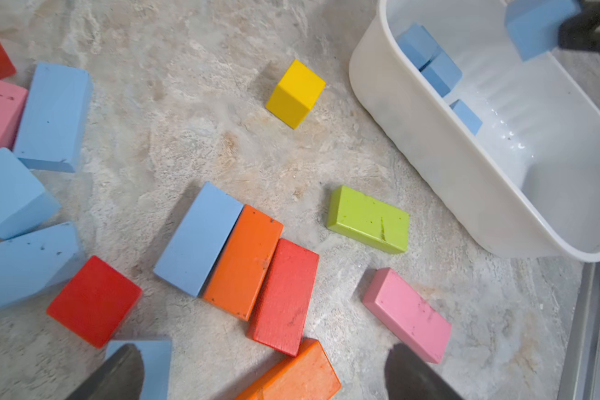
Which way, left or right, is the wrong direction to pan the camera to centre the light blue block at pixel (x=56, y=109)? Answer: right
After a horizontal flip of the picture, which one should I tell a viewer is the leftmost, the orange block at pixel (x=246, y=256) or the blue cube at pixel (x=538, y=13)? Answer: the blue cube
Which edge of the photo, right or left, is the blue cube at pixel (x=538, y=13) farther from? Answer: left
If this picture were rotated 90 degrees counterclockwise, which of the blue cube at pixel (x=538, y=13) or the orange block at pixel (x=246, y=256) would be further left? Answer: the blue cube
